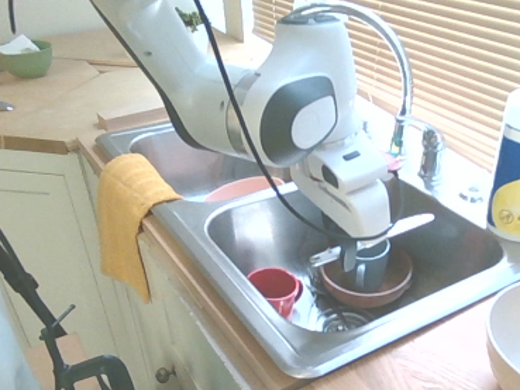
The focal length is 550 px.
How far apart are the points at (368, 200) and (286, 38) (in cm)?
19.4
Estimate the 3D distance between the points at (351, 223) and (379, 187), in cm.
6.0
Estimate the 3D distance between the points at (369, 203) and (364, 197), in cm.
1.0
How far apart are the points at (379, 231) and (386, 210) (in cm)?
2.7
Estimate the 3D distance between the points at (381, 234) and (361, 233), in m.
0.026
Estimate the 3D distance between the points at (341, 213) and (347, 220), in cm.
1.3
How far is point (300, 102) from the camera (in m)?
0.536
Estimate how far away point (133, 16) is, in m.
0.459
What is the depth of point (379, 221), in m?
0.655
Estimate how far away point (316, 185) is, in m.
0.729
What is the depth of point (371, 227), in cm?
65.3
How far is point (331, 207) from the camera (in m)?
0.714
